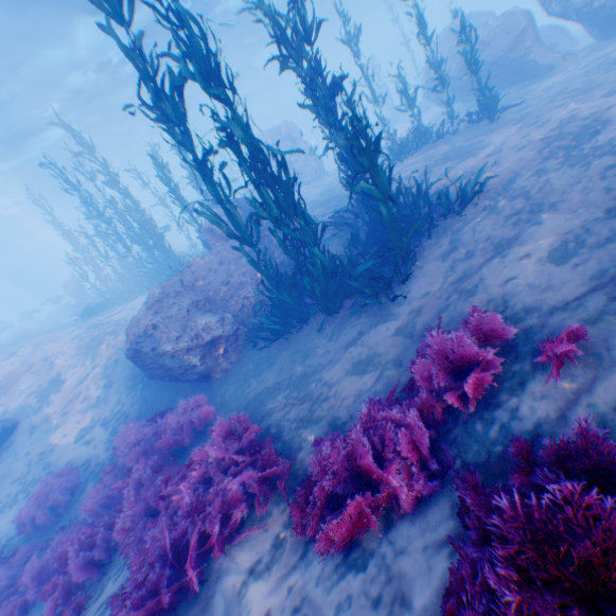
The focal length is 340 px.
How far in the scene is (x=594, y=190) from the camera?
4561 millimetres

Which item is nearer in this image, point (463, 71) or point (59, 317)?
point (463, 71)

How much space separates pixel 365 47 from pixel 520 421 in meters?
76.8

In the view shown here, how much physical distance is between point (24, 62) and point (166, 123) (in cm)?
1930

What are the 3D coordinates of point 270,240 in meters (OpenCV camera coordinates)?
(-1.10, -2.04, 10.14)

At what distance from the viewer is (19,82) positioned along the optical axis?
19096 millimetres

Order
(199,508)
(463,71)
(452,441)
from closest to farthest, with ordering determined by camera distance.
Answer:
(452,441) < (199,508) < (463,71)

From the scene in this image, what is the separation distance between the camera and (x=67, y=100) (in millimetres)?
23570

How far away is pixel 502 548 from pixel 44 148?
38715 millimetres

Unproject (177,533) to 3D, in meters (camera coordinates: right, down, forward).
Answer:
(-1.49, 2.59, 3.98)

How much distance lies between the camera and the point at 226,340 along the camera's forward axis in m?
8.74

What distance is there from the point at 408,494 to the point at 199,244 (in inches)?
983

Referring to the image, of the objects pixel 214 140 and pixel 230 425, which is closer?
pixel 230 425

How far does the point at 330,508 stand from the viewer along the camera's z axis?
334cm

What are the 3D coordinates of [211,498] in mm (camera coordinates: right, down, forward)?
(-1186, 2350, 4256)

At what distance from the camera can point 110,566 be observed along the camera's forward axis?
5.25 metres

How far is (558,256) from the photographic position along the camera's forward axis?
4.05 meters

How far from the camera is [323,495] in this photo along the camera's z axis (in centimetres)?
338

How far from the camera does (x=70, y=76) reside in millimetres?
21192

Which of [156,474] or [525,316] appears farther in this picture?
[156,474]

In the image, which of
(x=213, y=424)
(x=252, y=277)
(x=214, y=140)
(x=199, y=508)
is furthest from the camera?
(x=214, y=140)

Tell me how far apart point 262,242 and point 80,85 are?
2259 centimetres

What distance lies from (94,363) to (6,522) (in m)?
4.66
